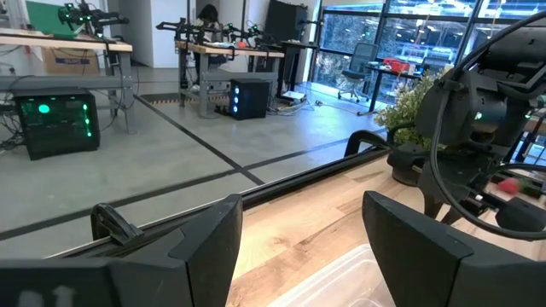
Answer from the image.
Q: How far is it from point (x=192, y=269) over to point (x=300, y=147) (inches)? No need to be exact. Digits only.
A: 112
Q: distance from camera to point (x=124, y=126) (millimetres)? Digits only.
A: 2792
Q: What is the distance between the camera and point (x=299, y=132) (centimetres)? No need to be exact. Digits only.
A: 331
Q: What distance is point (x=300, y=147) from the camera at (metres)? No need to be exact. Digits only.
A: 2.89
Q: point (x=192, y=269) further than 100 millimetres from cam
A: nope
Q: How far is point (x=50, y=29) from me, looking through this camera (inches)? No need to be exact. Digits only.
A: 71
